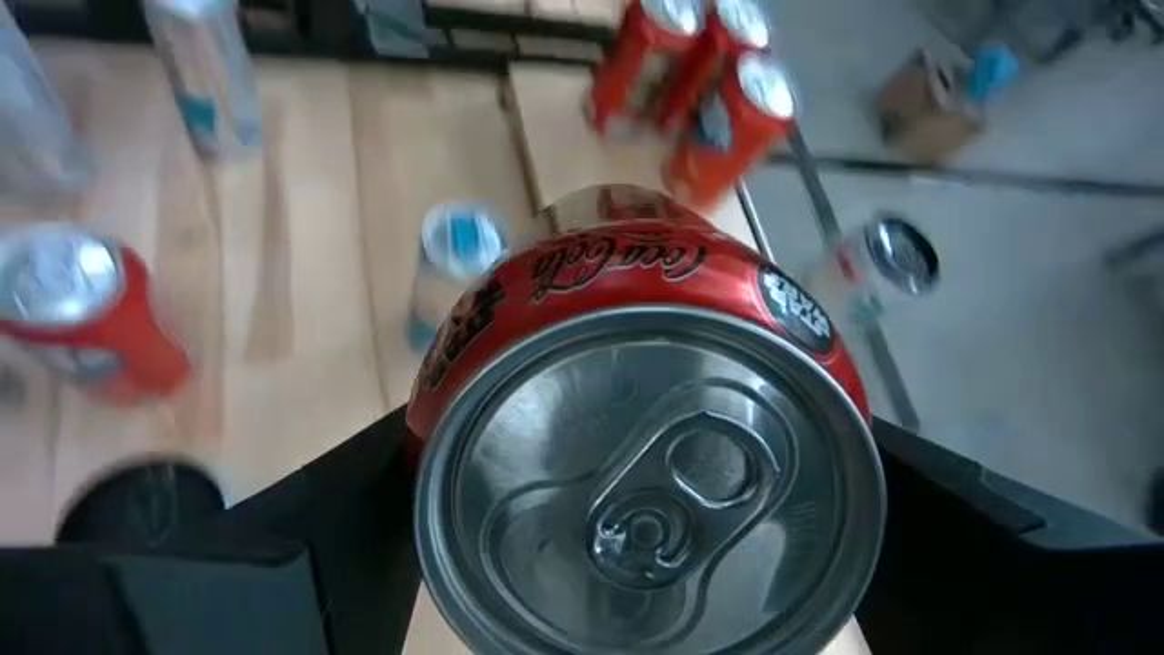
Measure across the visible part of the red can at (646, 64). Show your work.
Actual span ~ 4.9 cm
Opposite edges: (613, 48), (668, 76)
Apparent span = sqrt((668 - 613)**2 + (76 - 48)**2) = 62 px
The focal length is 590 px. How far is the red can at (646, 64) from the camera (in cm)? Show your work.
Depth = focal length * actual span / apparent span = 590 * 4.9 / 62 = 46.6 cm
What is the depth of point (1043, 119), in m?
2.68
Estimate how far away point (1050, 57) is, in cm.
289.9
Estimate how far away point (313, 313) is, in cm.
42.9
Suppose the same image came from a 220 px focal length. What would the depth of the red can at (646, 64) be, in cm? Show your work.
Depth = focal length * actual span / apparent span = 220 * 4.9 / 62 = 17.4 cm
